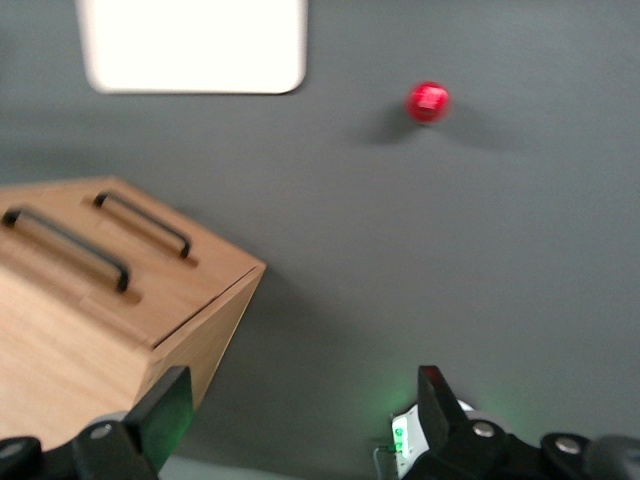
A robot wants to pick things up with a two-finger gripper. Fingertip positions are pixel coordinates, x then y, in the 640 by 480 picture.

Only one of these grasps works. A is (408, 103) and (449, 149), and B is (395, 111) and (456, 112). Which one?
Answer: B

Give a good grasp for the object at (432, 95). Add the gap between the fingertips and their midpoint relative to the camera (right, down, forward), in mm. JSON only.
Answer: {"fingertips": [[409, 85], [444, 124]], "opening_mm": 68, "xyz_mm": [133, -177, 501]}

